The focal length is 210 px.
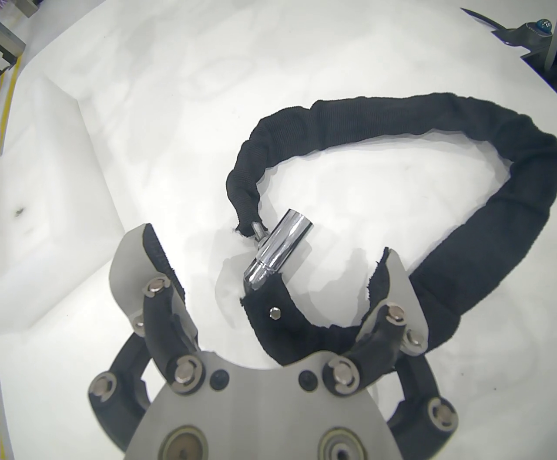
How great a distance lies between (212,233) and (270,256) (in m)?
0.070

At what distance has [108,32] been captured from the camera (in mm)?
293

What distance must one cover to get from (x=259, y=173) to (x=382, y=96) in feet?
0.402

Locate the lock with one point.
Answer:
(282, 248)

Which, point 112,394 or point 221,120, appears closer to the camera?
point 112,394

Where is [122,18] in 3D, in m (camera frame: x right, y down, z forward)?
(-0.228, -0.341, 0.294)

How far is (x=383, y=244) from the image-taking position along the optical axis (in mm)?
140

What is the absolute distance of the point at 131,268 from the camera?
88 millimetres

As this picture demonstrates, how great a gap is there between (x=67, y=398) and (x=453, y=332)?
11.77 inches

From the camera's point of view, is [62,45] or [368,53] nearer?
[368,53]

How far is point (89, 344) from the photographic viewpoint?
17.1cm

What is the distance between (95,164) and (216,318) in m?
0.211

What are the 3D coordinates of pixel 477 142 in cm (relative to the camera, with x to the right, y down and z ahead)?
(15.4, -6.6, 14.0)

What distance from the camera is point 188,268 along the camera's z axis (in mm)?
168

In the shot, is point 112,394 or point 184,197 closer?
point 112,394

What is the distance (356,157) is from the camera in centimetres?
15.8

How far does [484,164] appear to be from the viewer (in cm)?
13.6

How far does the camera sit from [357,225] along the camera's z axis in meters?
0.146
